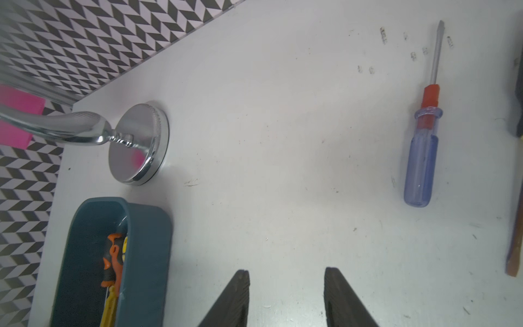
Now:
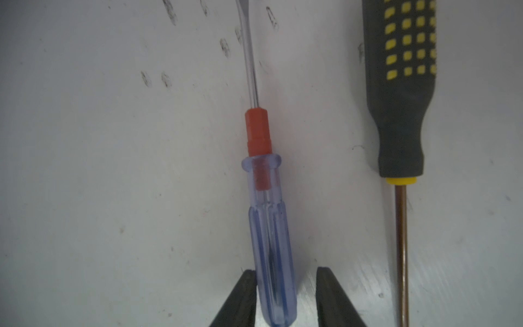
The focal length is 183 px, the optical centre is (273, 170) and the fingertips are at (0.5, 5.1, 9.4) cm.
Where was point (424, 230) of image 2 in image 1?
out of view
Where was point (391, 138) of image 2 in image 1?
out of view
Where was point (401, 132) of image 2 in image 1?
out of view
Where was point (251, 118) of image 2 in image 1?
[428, 89]
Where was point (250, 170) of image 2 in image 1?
[418, 117]
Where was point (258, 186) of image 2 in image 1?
[424, 124]
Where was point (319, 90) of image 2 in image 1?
[477, 83]
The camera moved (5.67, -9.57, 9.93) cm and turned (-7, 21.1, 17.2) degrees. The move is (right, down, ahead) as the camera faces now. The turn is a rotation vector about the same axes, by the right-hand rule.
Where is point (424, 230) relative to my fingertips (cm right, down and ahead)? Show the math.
In image 1: out of view, so can't triangulate
Depth by eye ≈ 9.7 cm
Right of the camera ≈ 8.0 cm
Down from the camera ≈ 3.0 cm
From the fingertips = (right, down, depth) − fingertips = (8.0, 3.0, 9.7) − (0.5, 5.1, 9.4) = (7.5, -2.1, 0.3) cm
Is that point where the fingertips would close? no
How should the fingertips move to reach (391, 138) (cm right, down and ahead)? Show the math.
In image 1: out of view, so can't triangulate
Depth by eye ≈ 8.5 cm
Right of the camera = (x − centre x) × depth / focal length = (391 − 273) × 8.5 / 183 = 5.5 cm
Down from the camera = (y − centre y) × depth / focal length = (138 − 170) × 8.5 / 183 = -1.5 cm
From the fingertips = (right, down, depth) − fingertips = (5.5, -1.5, 8.5) − (0.5, 5.1, 9.4) = (5.0, -6.6, -0.9) cm
Is that point where the fingertips would close? no
